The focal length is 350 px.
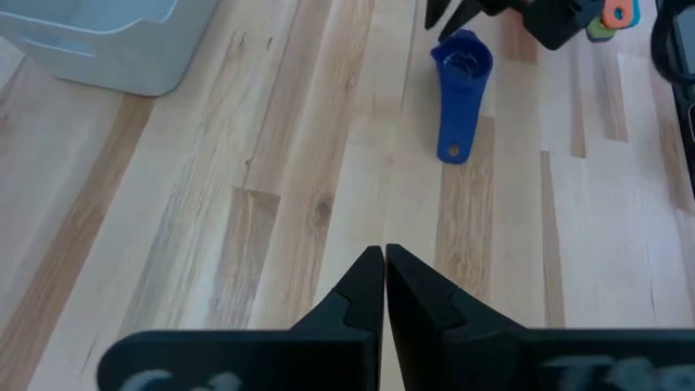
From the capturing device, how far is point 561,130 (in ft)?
1.080

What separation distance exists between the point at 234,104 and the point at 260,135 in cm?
4.0

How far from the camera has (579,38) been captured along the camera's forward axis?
372 millimetres

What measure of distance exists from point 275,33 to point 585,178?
0.324 meters

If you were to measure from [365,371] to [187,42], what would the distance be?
35.0 cm

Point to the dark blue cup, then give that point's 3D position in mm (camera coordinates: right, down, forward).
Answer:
(462, 91), at (99, -96, 312)

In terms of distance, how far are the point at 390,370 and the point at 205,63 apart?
31.1 cm

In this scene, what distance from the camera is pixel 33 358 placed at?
9.30 inches

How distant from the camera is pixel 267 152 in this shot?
11.88 inches

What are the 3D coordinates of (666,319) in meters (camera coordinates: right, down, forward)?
(0.247, 0.095, 0.273)

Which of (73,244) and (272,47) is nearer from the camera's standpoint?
(73,244)

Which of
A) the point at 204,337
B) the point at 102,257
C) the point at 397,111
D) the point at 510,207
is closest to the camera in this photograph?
the point at 204,337

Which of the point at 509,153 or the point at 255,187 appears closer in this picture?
the point at 255,187

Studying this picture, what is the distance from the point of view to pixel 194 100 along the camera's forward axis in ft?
1.035

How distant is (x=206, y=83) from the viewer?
32.3 centimetres

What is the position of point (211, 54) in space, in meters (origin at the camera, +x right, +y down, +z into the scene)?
(-0.134, -0.138, 0.335)

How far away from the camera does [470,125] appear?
1.007ft

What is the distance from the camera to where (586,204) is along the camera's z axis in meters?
0.304
